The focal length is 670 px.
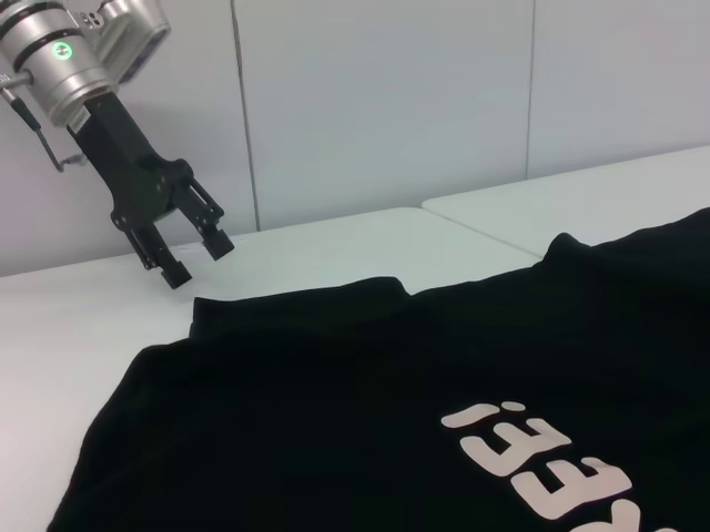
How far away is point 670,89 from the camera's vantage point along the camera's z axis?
1.004 metres

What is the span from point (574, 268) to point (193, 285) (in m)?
0.345

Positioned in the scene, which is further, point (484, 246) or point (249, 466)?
point (484, 246)

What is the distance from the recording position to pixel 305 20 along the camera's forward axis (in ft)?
2.475

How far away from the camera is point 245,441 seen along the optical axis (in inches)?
14.74

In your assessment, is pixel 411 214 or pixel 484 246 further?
pixel 411 214

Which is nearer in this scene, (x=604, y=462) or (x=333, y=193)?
(x=604, y=462)

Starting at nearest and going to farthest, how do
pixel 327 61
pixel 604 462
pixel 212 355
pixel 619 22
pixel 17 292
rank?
pixel 604 462 < pixel 212 355 < pixel 17 292 < pixel 327 61 < pixel 619 22

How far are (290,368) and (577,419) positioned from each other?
180mm

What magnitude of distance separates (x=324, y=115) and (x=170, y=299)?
0.321 metres

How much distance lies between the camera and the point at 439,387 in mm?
421

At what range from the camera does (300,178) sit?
0.818m

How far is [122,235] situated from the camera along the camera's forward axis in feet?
2.455

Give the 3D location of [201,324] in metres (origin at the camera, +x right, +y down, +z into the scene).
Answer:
(-0.126, 0.045, 0.530)

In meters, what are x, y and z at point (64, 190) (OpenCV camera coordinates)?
(-0.311, -0.081, 0.711)

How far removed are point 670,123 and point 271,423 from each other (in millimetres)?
880

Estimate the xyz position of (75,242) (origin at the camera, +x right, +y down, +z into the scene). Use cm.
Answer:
(-30.9, -2.7, 73.2)

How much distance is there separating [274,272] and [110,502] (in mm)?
338

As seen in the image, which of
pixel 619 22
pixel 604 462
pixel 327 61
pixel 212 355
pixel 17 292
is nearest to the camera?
pixel 604 462

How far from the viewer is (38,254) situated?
2.361 ft

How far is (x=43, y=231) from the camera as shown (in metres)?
0.715

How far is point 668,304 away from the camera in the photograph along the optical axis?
523mm

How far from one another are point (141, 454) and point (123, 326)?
0.202 m
